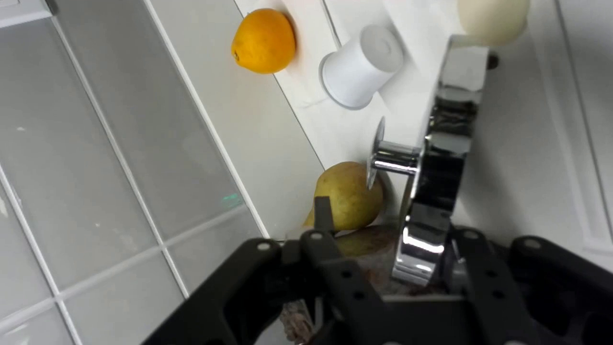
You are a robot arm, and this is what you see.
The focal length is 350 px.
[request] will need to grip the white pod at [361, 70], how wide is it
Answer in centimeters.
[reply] 4.1 centimeters.
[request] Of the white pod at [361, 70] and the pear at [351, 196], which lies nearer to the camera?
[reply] The white pod.
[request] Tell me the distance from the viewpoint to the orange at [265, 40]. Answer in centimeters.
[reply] 34.0 centimeters.
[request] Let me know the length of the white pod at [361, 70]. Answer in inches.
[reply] 2.4 inches.
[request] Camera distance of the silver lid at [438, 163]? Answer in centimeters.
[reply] 12.7 centimeters.
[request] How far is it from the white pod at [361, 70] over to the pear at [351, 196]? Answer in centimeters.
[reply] 12.0 centimeters.
